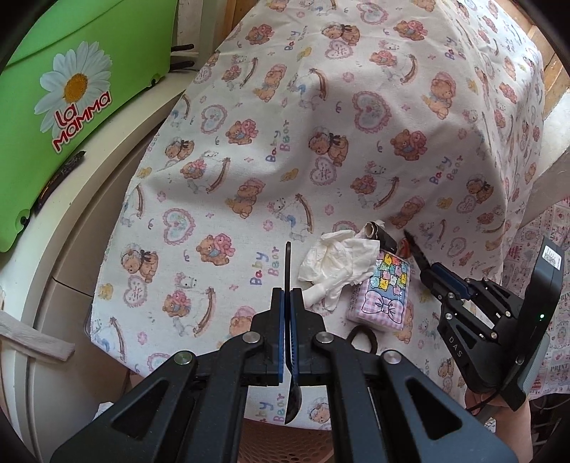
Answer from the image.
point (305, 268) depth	18.2 cm
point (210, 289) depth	17.0 cm
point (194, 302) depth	16.2 cm
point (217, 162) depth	17.8 cm
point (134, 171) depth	24.2 cm
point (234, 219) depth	20.0 cm
